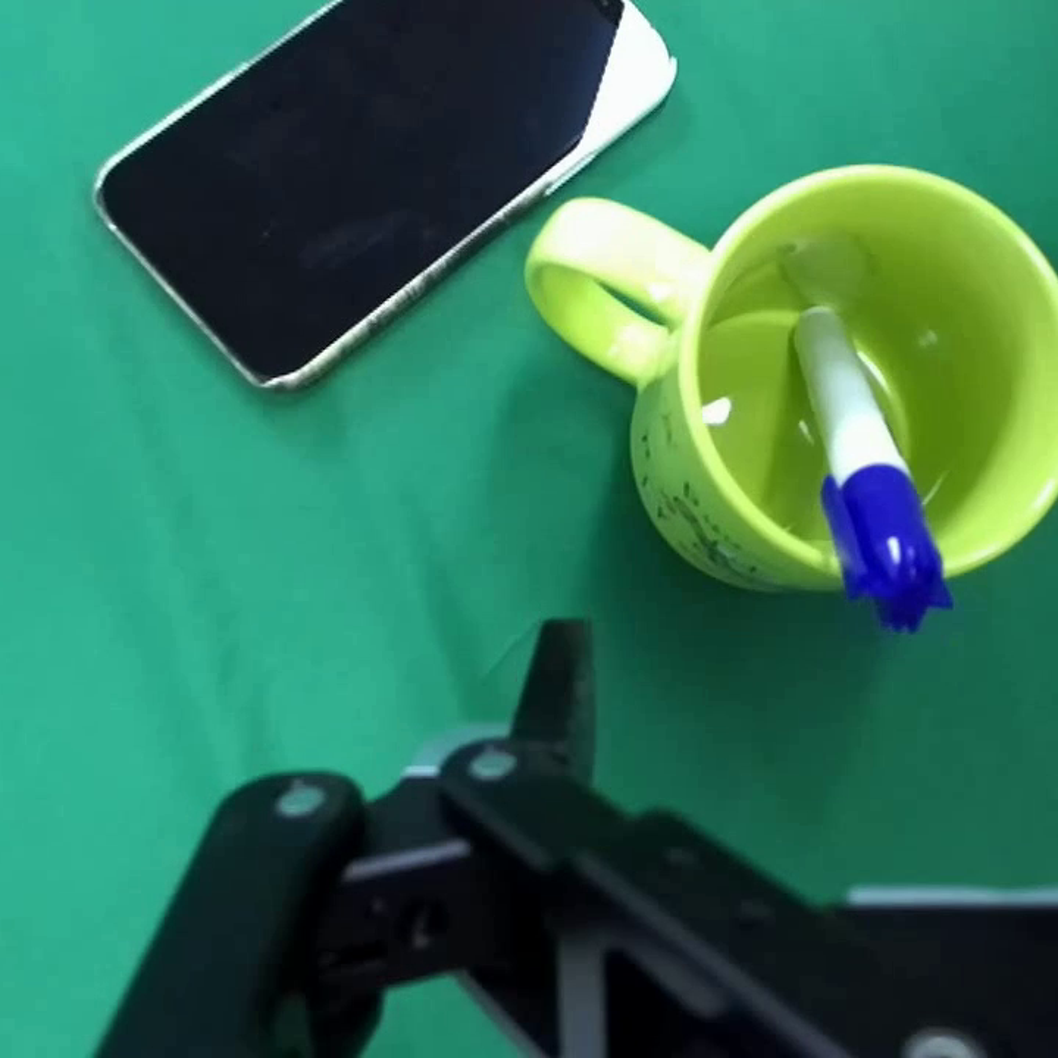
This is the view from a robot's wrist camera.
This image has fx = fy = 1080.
**Question:** If the robot kept only the right half of the image, would the dark phone still be visible?
**Answer:** No

**Question:** Which image direction, left or right, takes a centred tool toward the blue cap at pixel x=875, y=509?
**Answer:** Right

**Question:** Should a centred tool travel away from or towards the right side of the frame to grab the mug?
**Answer:** Towards

**Question:** Scanning the photo from top to bottom, do you reach the dark phone before the blue cap at pixel x=875, y=509?
**Answer:** Yes

**Question:** Which side edge, right or left, could the mug reach with the shorter sideways trip?
**Answer:** Right

**Question:** In a photo editor, should I drag the dark phone right or left to bring it horizontally closer to the blue cap at pixel x=875, y=509?
**Answer:** Right

